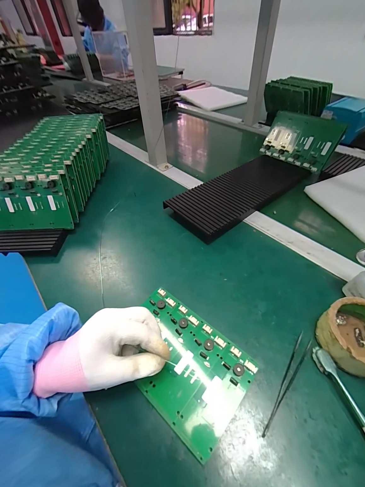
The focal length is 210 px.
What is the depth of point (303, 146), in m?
0.567
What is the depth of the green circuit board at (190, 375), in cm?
28.2
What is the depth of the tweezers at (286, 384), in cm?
26.1
